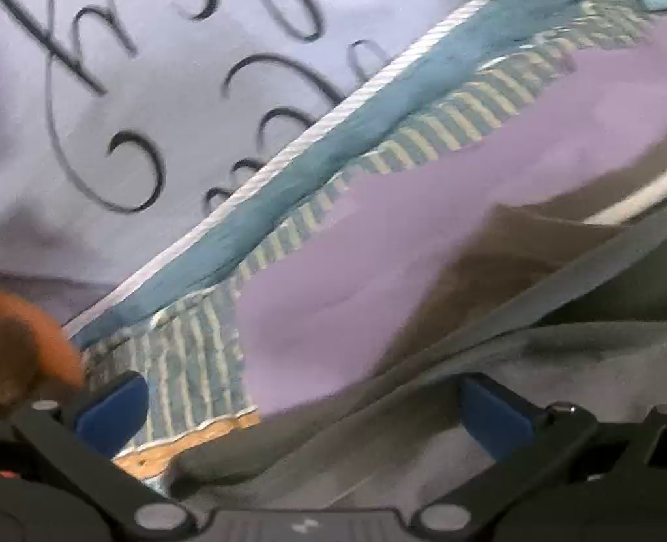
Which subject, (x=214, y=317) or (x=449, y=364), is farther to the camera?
(x=214, y=317)

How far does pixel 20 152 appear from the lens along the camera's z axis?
0.308 m

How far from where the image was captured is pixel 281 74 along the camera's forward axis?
318 millimetres

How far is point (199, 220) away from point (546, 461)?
0.329 m

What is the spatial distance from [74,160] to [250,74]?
0.496 feet

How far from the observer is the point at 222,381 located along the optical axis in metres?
0.283

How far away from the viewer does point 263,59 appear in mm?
310

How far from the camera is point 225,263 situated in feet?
1.159

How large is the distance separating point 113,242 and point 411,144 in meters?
0.247

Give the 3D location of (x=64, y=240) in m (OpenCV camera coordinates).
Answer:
(-0.224, -0.024, 0.355)

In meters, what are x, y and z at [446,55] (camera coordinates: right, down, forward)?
(0.082, -0.154, 0.313)

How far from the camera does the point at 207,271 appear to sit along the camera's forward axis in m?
0.355

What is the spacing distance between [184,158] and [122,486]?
0.310 metres

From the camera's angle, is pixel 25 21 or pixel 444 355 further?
pixel 25 21

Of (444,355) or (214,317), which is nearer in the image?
(444,355)

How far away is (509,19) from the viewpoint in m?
0.300

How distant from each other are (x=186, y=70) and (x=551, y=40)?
261mm

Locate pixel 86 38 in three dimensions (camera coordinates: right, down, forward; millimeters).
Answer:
(-172, -162, 275)

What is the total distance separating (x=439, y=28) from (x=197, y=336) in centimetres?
27.7

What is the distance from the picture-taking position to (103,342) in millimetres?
333

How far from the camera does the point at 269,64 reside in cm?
31.2
